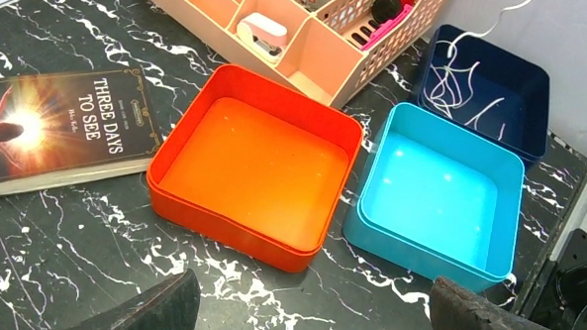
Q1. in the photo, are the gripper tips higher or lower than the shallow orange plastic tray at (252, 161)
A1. lower

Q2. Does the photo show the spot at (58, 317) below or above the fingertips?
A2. below

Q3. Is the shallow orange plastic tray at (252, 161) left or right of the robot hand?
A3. left

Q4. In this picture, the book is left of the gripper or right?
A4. left

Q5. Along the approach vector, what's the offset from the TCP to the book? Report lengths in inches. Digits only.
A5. 11.0

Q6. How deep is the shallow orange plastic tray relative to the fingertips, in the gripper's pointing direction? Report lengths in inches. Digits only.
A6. 11.8

